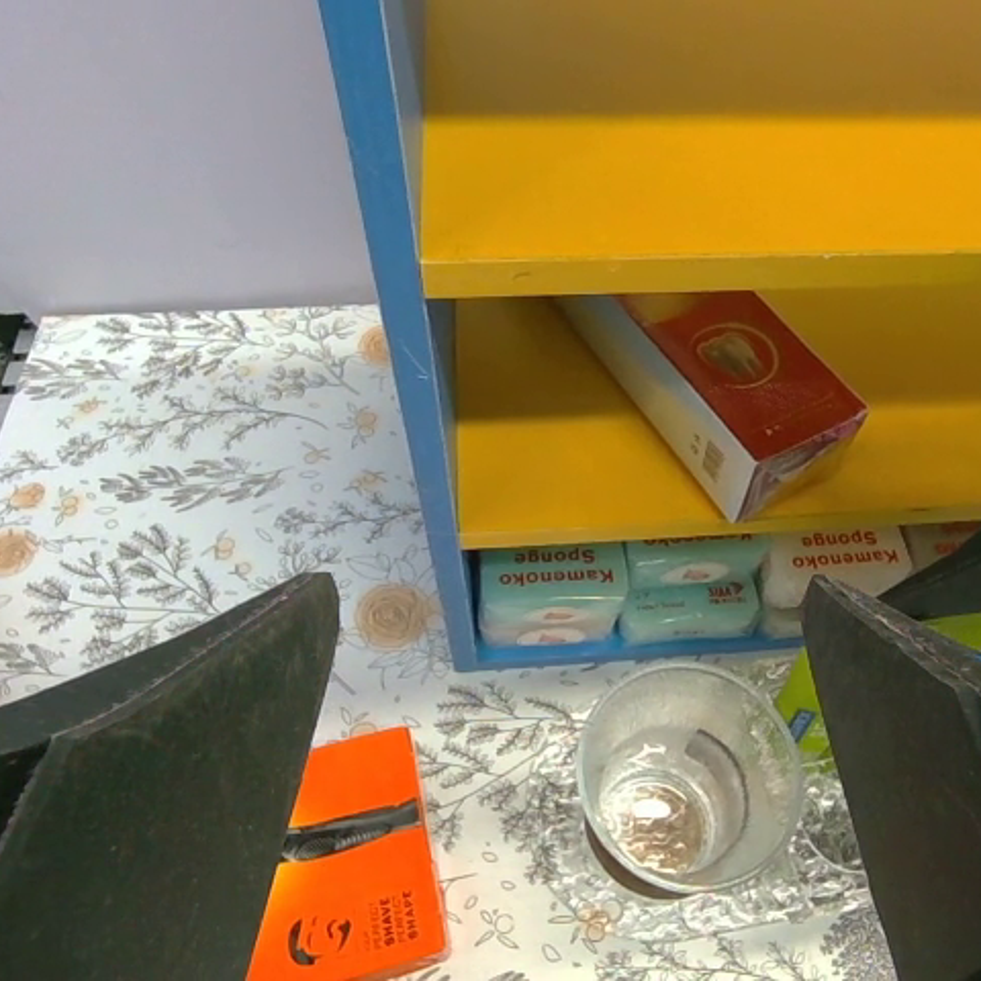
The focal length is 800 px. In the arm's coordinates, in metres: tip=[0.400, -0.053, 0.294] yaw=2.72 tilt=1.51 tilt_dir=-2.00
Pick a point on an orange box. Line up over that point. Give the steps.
Orange box: pixel (356, 910)
Spot straight below the gripper: (535, 881)
Error right in the picture ≈ -0.076 m
Error up in the picture ≈ -0.017 m
Picture right, in the arm's axes = (cos(yaw), sin(yaw)) = (cos(2.72), sin(2.72)) = (-0.912, 0.409)
Picture up, in the arm's axes = (-sin(yaw), cos(yaw)) = (-0.409, -0.912)
Move = error right * picture right + error up * picture up = -0.076 * (-0.912, 0.409) + (-0.017) * (-0.409, -0.912) = (0.076, -0.016) m
Goal = tip + move = (0.400, -0.053) + (0.076, -0.016) = (0.476, -0.069) m
Distance to move = sqrt(0.076^2 + (-0.016)^2) = 0.078 m
Lined up before moving (within 0.02 m)? 0.078 >= 0.02, so no
